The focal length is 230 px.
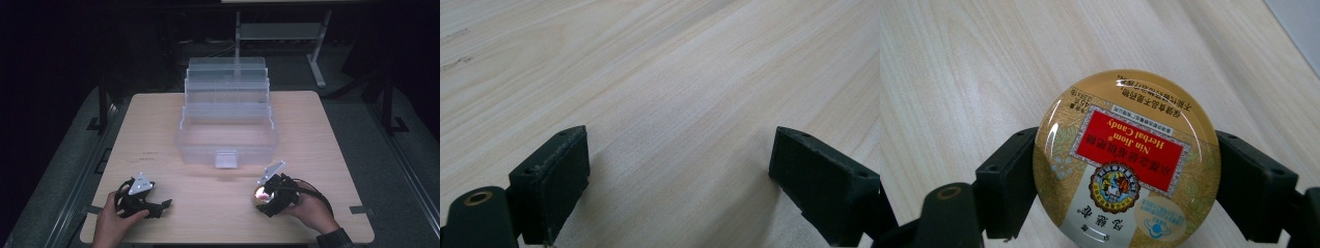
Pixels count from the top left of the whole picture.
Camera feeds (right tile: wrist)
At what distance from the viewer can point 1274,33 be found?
13.2cm

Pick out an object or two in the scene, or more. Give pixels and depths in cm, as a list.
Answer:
- round candy tin (1127, 159): 7.8 cm

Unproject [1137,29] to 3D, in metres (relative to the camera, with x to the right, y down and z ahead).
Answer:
(0.022, -0.055, 0.131)

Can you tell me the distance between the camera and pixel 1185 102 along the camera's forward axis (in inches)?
3.15

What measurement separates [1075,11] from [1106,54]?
0.033 m

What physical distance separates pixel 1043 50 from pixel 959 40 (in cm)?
4.9

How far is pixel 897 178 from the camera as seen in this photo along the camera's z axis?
11.7 centimetres

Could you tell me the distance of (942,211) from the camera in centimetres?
5.3

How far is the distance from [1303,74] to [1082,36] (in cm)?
12.9

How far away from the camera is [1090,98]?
81 mm

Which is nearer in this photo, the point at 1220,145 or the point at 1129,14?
the point at 1220,145

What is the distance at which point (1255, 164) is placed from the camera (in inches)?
2.68

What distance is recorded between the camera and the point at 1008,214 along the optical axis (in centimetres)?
6.5

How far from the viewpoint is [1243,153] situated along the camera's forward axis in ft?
0.242

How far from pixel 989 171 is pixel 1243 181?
0.078m

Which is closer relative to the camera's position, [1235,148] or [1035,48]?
[1235,148]

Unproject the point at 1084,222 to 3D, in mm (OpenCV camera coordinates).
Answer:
(-5, 34, 78)
